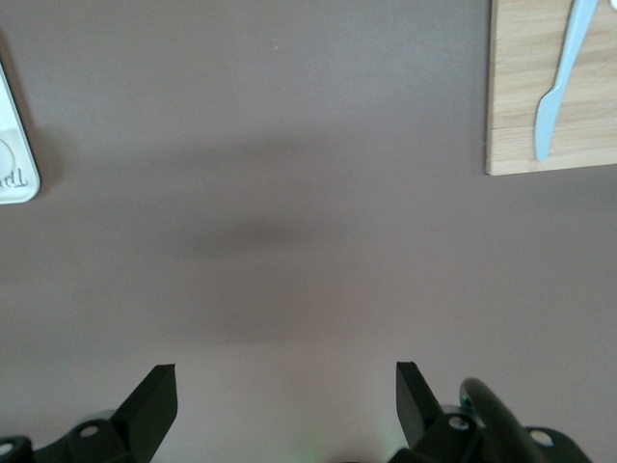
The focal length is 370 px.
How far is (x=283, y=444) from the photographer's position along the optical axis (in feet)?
2.033

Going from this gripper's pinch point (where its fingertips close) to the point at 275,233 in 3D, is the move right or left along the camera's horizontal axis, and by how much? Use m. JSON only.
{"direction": "left", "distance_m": 0.036}

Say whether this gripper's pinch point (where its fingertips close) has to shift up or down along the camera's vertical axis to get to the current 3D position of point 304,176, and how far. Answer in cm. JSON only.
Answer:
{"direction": "up", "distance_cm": 13.1}

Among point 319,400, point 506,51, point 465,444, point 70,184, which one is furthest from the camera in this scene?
point 319,400

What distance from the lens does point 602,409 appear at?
0.568 metres

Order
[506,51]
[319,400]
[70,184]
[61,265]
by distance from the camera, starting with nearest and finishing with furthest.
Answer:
[506,51], [70,184], [61,265], [319,400]

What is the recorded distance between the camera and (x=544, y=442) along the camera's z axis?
9.3 cm

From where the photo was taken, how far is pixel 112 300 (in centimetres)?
54.2

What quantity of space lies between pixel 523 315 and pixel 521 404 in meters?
0.160

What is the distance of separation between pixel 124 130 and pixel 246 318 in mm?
298

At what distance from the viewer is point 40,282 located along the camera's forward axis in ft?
1.760

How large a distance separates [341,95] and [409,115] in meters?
0.083

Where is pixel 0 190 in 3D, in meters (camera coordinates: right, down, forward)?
(-0.408, -0.056, 0.486)

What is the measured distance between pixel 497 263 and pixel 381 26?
1.088ft

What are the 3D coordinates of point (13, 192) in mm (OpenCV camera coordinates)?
(-392, -54, 487)

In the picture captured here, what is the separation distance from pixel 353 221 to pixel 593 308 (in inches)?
14.08

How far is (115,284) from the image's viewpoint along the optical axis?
1.746ft

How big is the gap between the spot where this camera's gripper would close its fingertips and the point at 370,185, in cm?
33.9

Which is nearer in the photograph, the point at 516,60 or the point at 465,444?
the point at 465,444

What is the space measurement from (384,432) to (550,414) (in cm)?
26.0

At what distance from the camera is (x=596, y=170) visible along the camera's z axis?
1.478 ft

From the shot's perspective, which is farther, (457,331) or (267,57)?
(457,331)

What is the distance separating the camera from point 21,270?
531 millimetres

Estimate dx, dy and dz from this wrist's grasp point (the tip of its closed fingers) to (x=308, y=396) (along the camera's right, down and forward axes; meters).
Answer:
(0.006, 0.198, 0.421)

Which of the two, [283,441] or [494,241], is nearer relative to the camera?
[494,241]

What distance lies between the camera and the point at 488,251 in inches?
19.35

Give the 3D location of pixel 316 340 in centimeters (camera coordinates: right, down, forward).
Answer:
(0.9, 15.7, 54.9)
